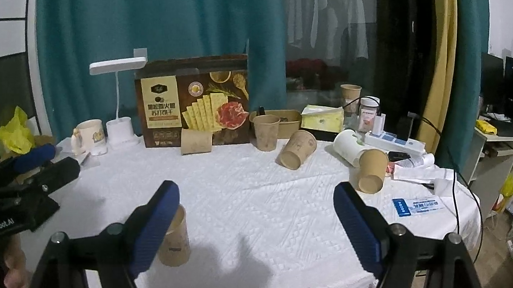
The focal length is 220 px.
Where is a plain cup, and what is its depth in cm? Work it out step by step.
Pixel: (266, 124)
Edges: (262, 151), (267, 114)
Apparent span = √((267 − 262)² + (151 − 114)²) = 37 px
Physical span ≈ 10.4 cm
Depth = focal length × physical span / apparent span = 220 × 10.4 / 37 = 61.8 cm
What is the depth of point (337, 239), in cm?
30.3
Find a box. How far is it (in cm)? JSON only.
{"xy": [202, 93], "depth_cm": 59.4}
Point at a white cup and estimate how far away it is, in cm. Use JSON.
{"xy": [87, 138], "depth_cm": 56.0}
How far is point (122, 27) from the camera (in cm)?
58.8
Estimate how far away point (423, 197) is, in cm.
34.8
